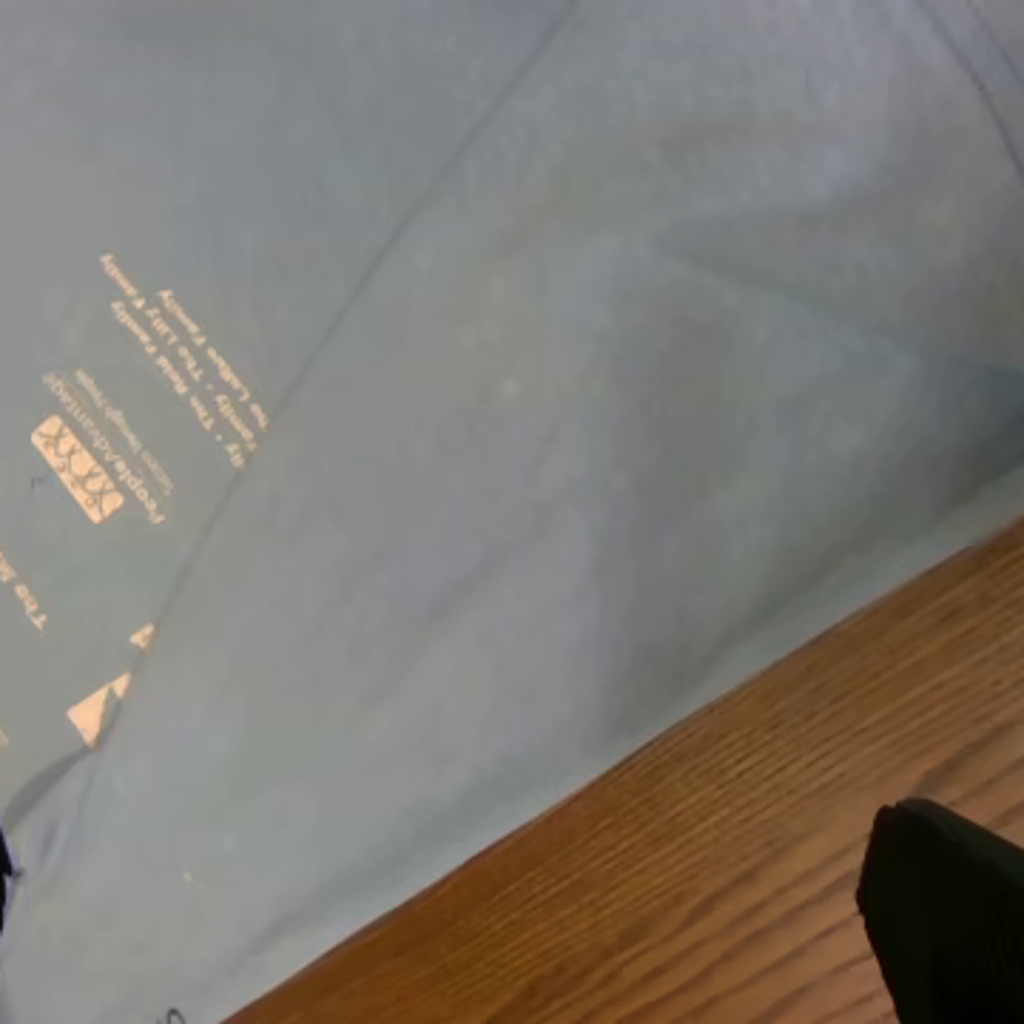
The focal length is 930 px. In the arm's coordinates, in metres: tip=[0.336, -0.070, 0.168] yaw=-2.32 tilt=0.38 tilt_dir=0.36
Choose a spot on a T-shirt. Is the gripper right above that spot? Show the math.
T-shirt: pixel (291, 388)
Spot straight below the gripper: (651, 477)
Offset right in the image: about -0.112 m
Offset up in the image: about 0.019 m
Image right, in the arm's axes = (cos(yaw), sin(yaw)) = (cos(-2.32), sin(-2.32)) = (-0.681, -0.732)
Image up, in the arm's axes = (-sin(yaw), cos(yaw)) = (0.732, -0.681)
Move = offset right * image right + offset up * image up = -0.112 * (-0.681, -0.732) + 0.019 * (0.732, -0.681) = (0.090, 0.069) m
Target = tip + move = (0.336, -0.070) + (0.090, 0.069) = (0.426, -0.001) m
Distance to move = sqrt(0.090^2 + 0.069^2) = 0.113 m
Lined up (within 0.02 m)? 0.113 >= 0.02, so no
